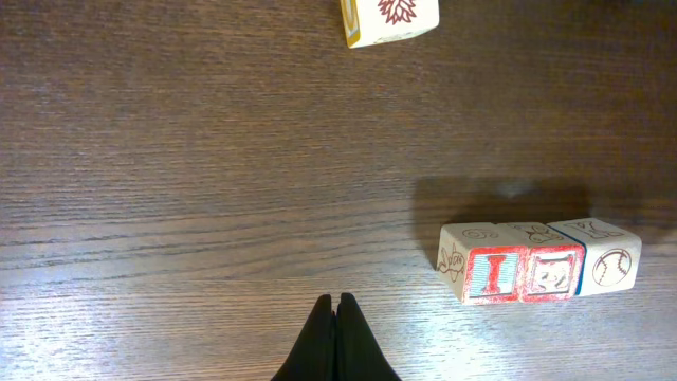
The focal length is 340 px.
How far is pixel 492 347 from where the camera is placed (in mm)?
212

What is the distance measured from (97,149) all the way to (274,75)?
0.278ft

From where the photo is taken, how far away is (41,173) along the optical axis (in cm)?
15.0

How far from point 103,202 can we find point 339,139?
4.44 inches

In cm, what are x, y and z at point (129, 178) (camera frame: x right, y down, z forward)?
(-9.6, -0.6, 15.5)

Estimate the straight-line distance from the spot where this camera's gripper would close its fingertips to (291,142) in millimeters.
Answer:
90

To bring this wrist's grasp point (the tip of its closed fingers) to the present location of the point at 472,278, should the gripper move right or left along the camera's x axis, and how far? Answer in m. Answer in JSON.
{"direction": "right", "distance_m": 0.063}

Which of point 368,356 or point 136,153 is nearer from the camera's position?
point 368,356

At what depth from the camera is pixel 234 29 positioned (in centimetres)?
14.5

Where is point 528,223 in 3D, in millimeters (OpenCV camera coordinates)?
(105, 18, 189)

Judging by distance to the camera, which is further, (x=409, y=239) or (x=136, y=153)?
(x=409, y=239)

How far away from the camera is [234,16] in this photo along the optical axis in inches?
5.67

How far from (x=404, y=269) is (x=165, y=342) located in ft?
0.437

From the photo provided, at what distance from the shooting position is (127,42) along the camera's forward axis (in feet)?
0.463

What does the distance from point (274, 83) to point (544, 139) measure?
0.140 metres

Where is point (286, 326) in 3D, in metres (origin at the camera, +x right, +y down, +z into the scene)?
(-0.029, 0.074, 0.188)

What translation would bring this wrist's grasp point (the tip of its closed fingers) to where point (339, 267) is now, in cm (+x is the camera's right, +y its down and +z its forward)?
(0.1, 0.7, 8.7)

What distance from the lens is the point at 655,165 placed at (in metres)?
0.193

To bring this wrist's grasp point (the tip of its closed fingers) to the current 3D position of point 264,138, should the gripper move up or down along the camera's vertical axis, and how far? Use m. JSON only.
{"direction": "up", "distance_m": 0.058}

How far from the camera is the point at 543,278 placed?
165 mm

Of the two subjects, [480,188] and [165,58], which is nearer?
[165,58]

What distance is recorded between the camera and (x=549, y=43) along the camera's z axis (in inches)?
6.52

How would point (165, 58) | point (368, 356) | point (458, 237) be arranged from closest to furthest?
point (368, 356)
point (165, 58)
point (458, 237)

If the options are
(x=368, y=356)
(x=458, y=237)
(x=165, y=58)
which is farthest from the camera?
(x=458, y=237)

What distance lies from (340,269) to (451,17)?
5.27 inches

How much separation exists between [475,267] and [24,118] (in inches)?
8.15

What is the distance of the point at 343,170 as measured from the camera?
6.64 inches
